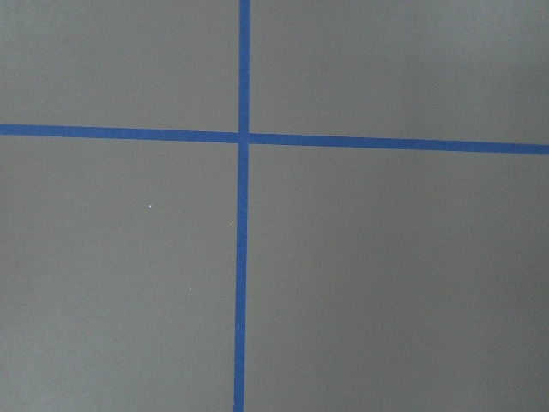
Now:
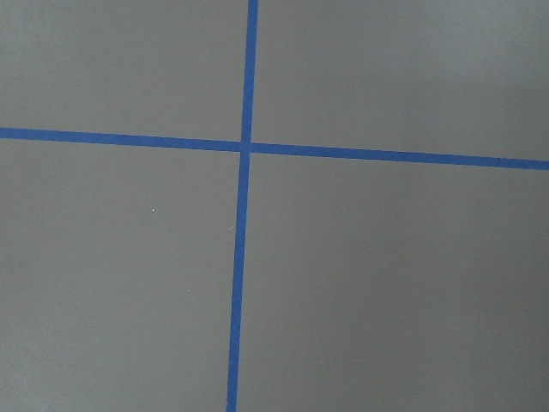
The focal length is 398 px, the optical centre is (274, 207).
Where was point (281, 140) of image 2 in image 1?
[281, 129]
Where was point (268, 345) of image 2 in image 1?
[274, 343]
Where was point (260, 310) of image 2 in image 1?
[265, 307]
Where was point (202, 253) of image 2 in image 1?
[203, 251]
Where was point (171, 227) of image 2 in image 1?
[169, 225]
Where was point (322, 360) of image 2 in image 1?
[330, 357]
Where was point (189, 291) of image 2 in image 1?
[190, 290]
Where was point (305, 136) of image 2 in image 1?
[306, 125]
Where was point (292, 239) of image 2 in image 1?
[295, 233]
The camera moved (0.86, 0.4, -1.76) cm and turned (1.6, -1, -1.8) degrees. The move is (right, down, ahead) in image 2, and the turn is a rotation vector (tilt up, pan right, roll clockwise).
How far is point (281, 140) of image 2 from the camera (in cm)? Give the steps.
Same point in image 1: (281, 129)
Lens distortion: small
With the camera's turn undone = (281, 129) rotated by (-1.6, 1, 1.8) degrees = (290, 141)
Parallax in x = 290 - 281 = 9 px, too small to triangulate
Depth ≈ 39.9 cm
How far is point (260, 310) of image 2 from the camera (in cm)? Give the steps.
Same point in image 1: (265, 307)
Lens distortion: small
With the camera's turn undone = (265, 307) rotated by (-1.6, 1, 1.8) degrees = (269, 319)
Parallax in x = 269 - 260 = 9 px, too small to triangulate
Depth ≈ 39.6 cm
